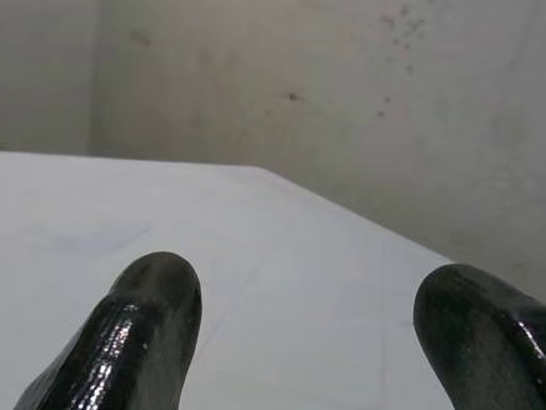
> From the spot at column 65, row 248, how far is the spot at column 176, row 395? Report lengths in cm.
34.1
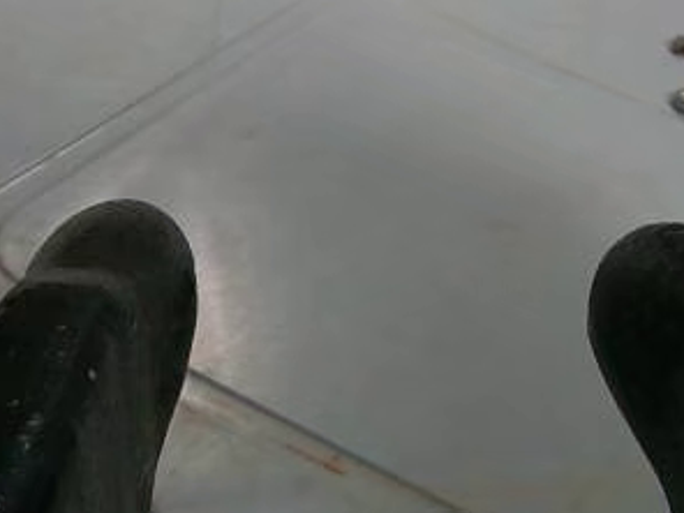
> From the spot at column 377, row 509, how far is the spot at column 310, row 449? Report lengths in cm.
1.1
